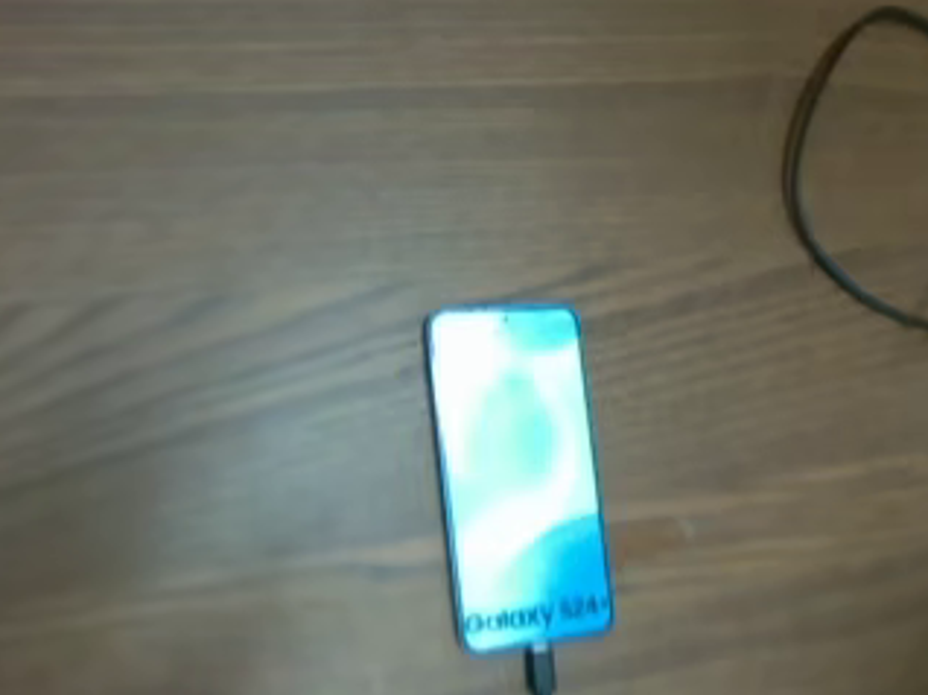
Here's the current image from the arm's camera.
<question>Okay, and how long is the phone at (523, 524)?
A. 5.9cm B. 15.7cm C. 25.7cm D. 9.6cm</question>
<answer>B. 15.7cm</answer>
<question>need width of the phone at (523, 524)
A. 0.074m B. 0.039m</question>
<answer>A. 0.074m</answer>
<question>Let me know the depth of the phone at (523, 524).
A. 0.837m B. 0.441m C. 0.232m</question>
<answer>B. 0.441m</answer>
